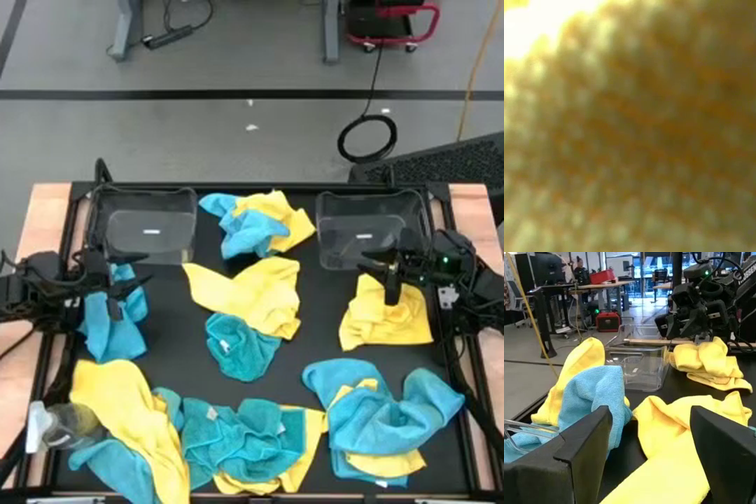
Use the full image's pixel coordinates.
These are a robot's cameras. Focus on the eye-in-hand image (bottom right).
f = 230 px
Is the crumpled yellow towel at [706, 365] positioned to the left or right of the gripper in this frame?
Right
Estimate depth: the crumpled yellow towel at [706, 365].
19.9 inches
